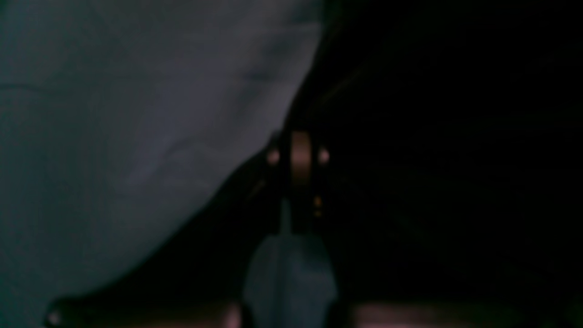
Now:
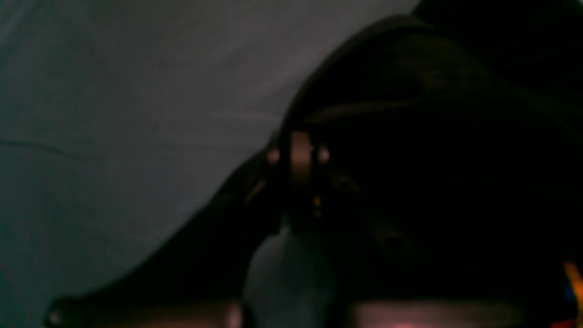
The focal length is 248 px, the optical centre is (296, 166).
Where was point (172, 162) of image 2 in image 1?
[154, 93]
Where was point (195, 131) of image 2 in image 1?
[177, 55]
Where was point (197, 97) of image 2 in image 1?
[179, 15]
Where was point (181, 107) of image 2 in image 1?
[162, 28]
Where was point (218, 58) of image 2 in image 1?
out of view
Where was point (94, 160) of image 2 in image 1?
[73, 93]
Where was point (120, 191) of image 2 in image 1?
[102, 127]
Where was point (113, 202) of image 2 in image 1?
[96, 140]
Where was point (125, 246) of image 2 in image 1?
[110, 186]
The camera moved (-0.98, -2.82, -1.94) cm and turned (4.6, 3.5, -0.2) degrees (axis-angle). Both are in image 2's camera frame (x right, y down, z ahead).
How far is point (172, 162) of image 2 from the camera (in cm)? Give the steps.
Match in image 1: (154, 93)
Lens distortion: small
Corrected for the turn = (154, 93) rotated by (-4.6, -3.5, 0.2) degrees = (137, 111)
Disparity in y = 111 - 162 = -51 px
Pixels from centre = 111 - 166 = -55 px
Depth = (focal length * move down - pixels from centre * move ahead) / disparity = (248 * (-2.82) - (-55) * (-1.94)) / (-51) = (-699.36 - 106.7) / (-51) = -806.06 / (-51) = 15.8 cm
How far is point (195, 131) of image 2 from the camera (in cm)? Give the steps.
Match in image 1: (177, 55)
Lens distortion: small
Corrected for the turn = (177, 55) rotated by (-4.6, -3.5, 0.2) degrees = (162, 75)
Disparity in y = 75 - 131 = -56 px
Pixels from centre = 75 - 166 = -91 px
Depth = (focal length * move down - pixels from centre * move ahead) / disparity = (248 * (-2.82) - (-91) * (-1.94)) / (-56) = (-699.36 - 176.54) / (-56) = -875.9 / (-56) = 15.6 cm
